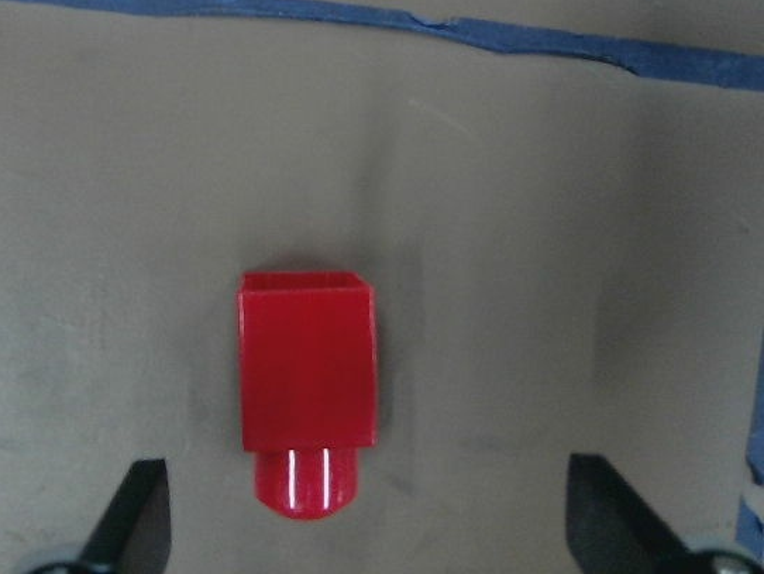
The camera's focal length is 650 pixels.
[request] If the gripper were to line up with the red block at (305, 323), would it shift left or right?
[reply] Left
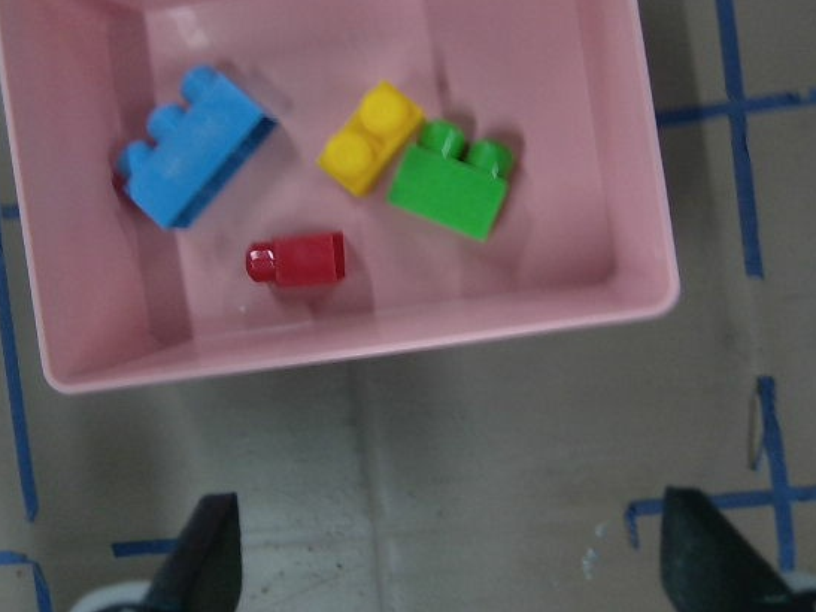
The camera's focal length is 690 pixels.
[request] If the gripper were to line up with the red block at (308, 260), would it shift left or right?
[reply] Left
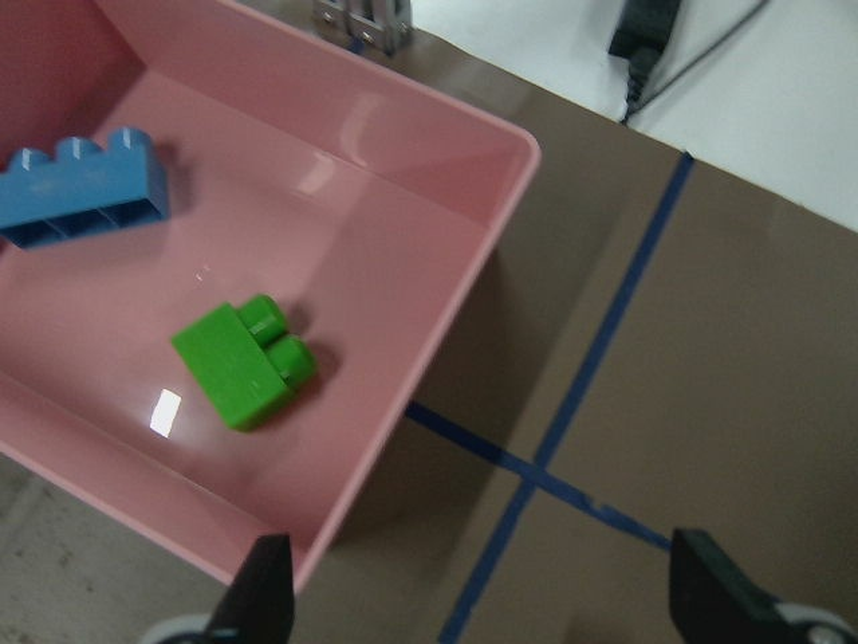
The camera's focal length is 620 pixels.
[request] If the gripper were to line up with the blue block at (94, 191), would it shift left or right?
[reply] Left
